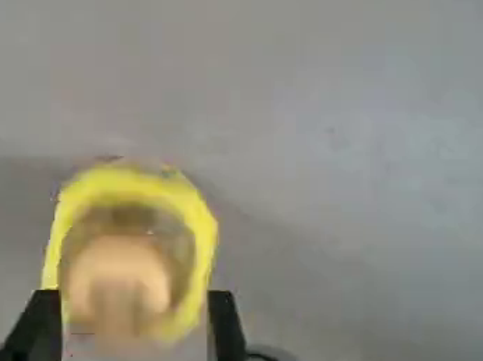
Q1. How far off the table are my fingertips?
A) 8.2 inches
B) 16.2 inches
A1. A

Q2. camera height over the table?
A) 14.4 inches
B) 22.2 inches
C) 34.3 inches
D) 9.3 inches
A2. A

